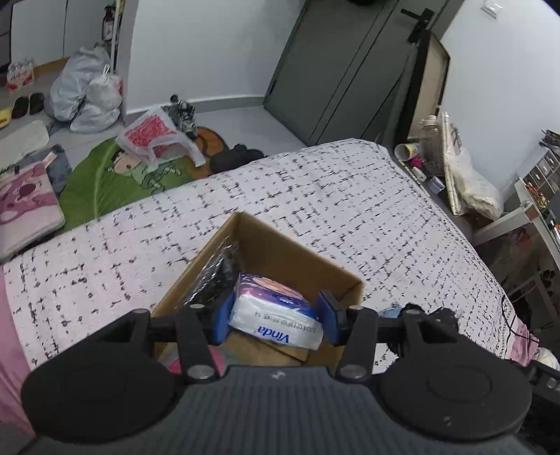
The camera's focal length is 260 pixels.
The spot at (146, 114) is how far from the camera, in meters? 0.937 meters
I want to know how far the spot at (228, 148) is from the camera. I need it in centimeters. 117.8 centimeters
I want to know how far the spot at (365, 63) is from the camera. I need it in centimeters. 101.1 centimeters
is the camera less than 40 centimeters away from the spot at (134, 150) No
